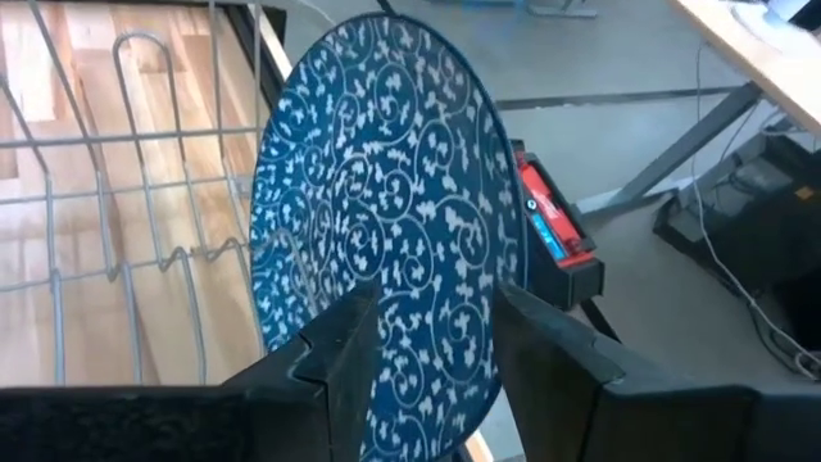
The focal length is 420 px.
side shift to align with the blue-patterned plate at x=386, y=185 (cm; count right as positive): -2.0
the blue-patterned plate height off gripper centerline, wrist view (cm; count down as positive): -0.9
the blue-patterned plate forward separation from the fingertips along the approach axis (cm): 8.1
